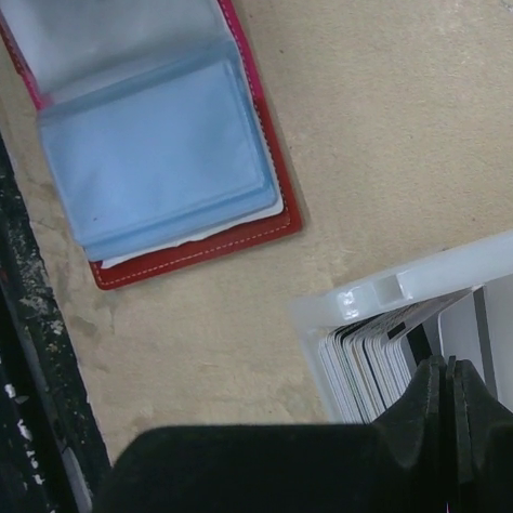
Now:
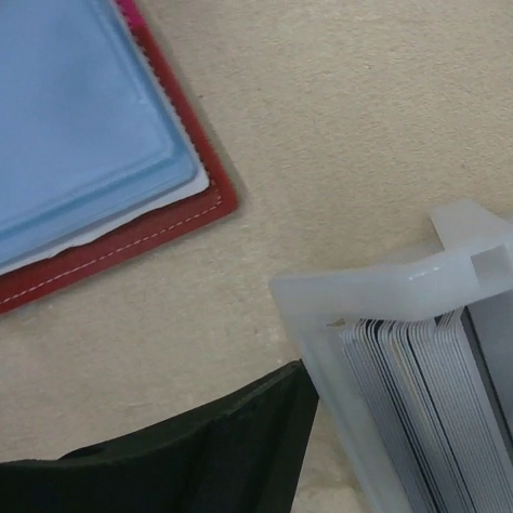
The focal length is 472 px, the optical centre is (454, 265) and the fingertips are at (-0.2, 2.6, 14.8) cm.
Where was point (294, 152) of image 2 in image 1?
[348, 193]
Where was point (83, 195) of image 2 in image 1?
[202, 207]
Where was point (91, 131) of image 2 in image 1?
[215, 164]
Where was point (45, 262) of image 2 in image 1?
[172, 249]
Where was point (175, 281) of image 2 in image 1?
[251, 277]
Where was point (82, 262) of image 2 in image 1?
[194, 253]
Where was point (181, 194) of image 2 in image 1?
[264, 214]
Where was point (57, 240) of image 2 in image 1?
[181, 236]
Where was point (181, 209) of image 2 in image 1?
[263, 225]
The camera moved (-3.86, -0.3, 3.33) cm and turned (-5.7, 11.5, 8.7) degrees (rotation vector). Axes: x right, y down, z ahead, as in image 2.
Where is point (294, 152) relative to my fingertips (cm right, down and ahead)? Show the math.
In image 1: (348, 193)
Lens distortion: small
With the camera's turn undone = (348, 193) rotated by (5.7, -11.5, -8.7) degrees = (225, 163)
Parallax in x = 225 - 294 = -69 px
Pixels from centre = 225 - 454 = -229 px
Depth = (focal length * move right - pixels from centre * move ahead) / parallax = (472 * (-3.86) - (-229) * 3.33) / (-69) = (-1821.92 - (-762.57)) / (-69) = -1059.35 / (-69) = 15.4 cm
Right of the camera = (x - centre x) * depth / focal length = (294 - 454) * 15.4 / 472 = -5.2 cm
Down from the camera = (y - centre y) * depth / focal length = (152 - 265) * 15.4 / 472 = -3.7 cm
Offset = (right, down, depth) - fingertips = (-5.2, -3.7, 15.4) - (-0.2, 2.6, 14.8) = (-5.0, -6.3, 0.6) cm
Between the fingers? no
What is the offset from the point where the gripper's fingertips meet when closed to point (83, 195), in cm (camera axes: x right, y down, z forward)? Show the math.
In image 1: (202, 207)
Lens distortion: small
With the camera's turn undone = (202, 207) rotated by (5.7, -11.5, -8.7) degrees = (47, 200)
Parallax in x = 47 - 83 = -36 px
Pixels from centre = 47 - 454 = -407 px
Depth = (focal length * move right - pixels from centre * move ahead) / parallax = (472 * (-3.86) - (-407) * 3.33) / (-36) = (-1821.92 - (-1355.31)) / (-36) = -466.61 / (-36) = 13.0 cm
Right of the camera = (x - centre x) * depth / focal length = (83 - 454) * 13.0 / 472 = -10.2 cm
Down from the camera = (y - centre y) * depth / focal length = (195 - 265) * 13.0 / 472 = -1.9 cm
Offset = (right, down, depth) - fingertips = (-10.2, -1.9, 13.0) - (-0.2, 2.6, 14.8) = (-10.0, -4.5, -1.8) cm
Between the fingers? no
